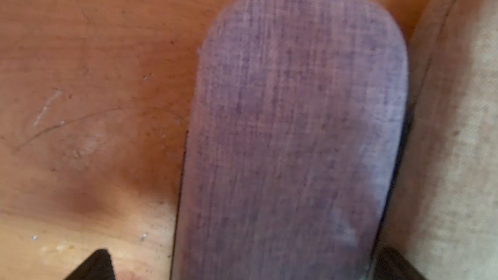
If I'm the end effector, what's the offset to the oblong lavender fabric case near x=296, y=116 from my fingertips?
Options: 1.5 centimetres to the right, 4.9 centimetres down, 0.4 centimetres forward | 1.5 centimetres to the right, 4.9 centimetres up, 0.4 centimetres forward
Answer:
1.5 centimetres to the right, 4.9 centimetres up, 0.4 centimetres forward
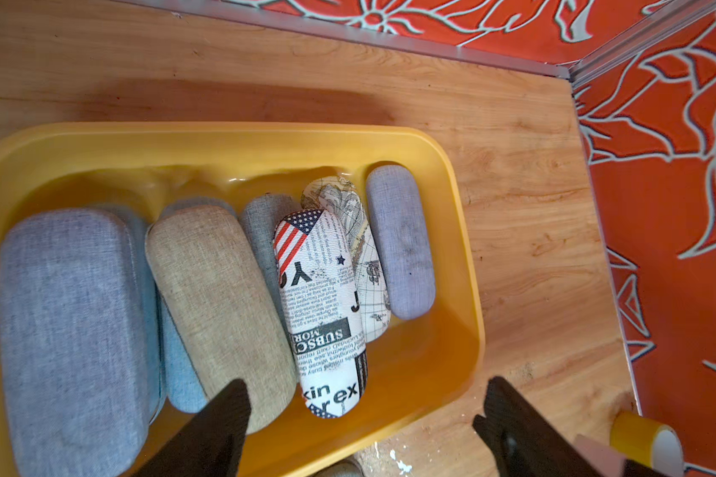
If I'm the end effector, what's the offset to the yellow tray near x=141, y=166 from my fingertips?
Options: 17.6 centimetres to the right, 3.0 centimetres down, 16.1 centimetres forward | 17.6 centimetres to the left, 3.0 centimetres down, 16.1 centimetres forward | 17.6 centimetres to the right, 3.0 centimetres up, 16.1 centimetres forward | 17.6 centimetres to the left, 3.0 centimetres up, 16.1 centimetres forward
Answer:
17.6 centimetres to the left, 3.0 centimetres up, 16.1 centimetres forward
